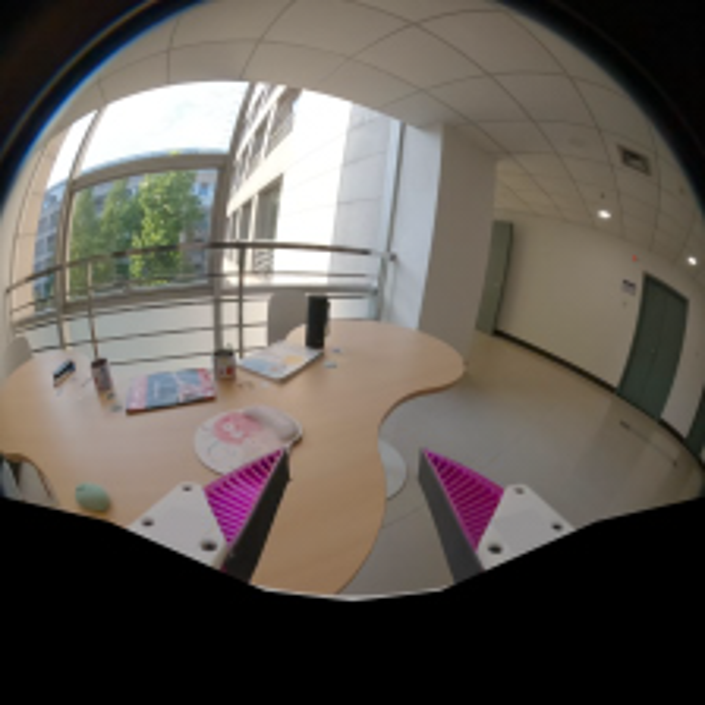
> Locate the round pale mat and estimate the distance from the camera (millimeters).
(243, 435), 562 millimetres
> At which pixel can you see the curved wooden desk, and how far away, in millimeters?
(332, 426), 651 millimetres
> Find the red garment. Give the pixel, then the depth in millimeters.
The camera can't see the red garment from here.
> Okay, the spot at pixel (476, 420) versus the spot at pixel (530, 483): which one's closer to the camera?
the spot at pixel (530, 483)
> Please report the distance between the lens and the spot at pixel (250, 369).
around 850 millimetres
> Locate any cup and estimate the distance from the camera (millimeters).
(225, 366), 752 millimetres
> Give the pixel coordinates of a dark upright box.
(316, 319)
